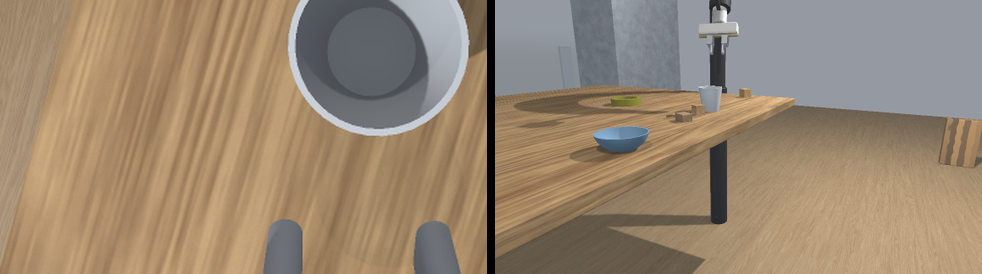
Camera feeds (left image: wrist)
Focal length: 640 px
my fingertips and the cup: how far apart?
Around 18.8 centimetres.
